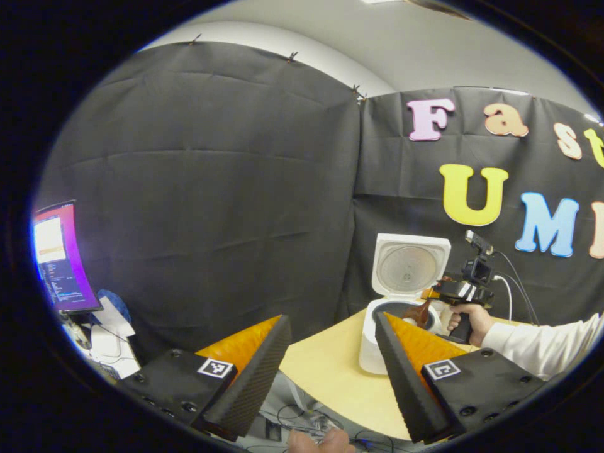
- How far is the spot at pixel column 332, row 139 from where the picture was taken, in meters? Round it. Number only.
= 1.12
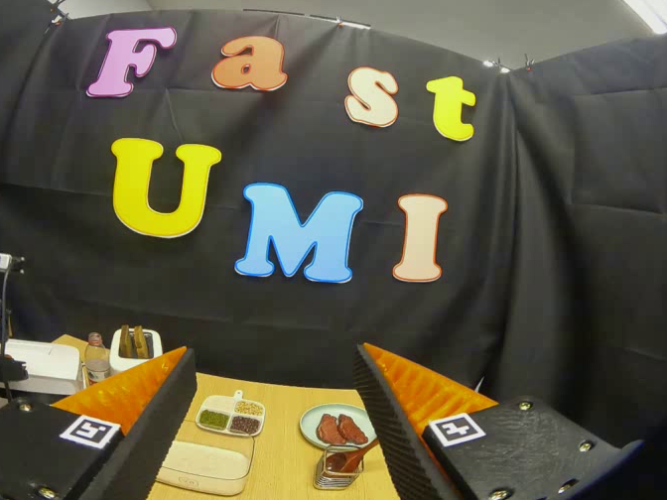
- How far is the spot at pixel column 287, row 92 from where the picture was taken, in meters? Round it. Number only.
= 0.83
